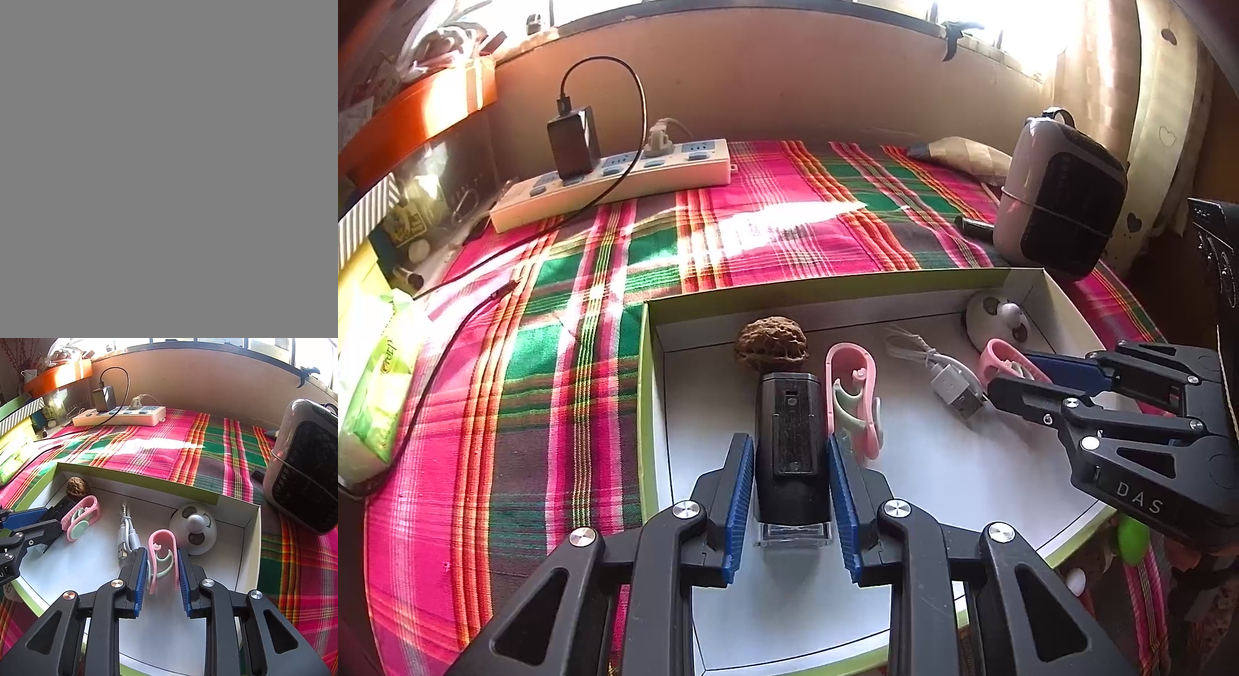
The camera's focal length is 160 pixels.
### What's the depth to the white round gadget near (x=195, y=531)?
122 millimeters

### What's the depth to the pink clip near (x=163, y=554)?
121 millimeters

### What's the depth to point (x=213, y=529)?
125 millimeters

### What's the depth to point (x=72, y=554)?
129 millimeters

